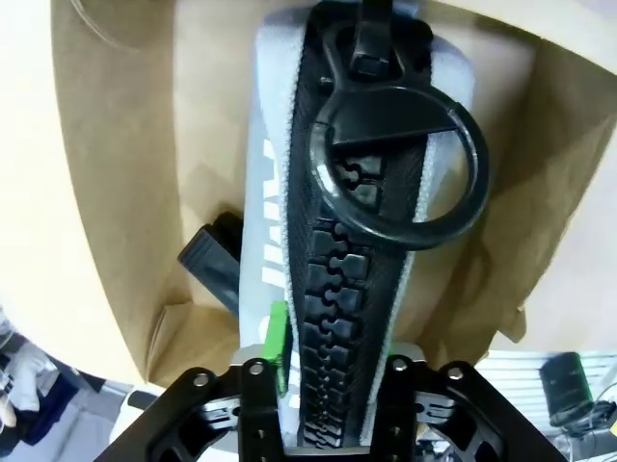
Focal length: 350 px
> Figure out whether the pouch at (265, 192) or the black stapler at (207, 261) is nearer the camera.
pouch
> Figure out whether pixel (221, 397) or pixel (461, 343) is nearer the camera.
pixel (221, 397)
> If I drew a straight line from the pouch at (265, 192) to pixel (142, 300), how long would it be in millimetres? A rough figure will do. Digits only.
110
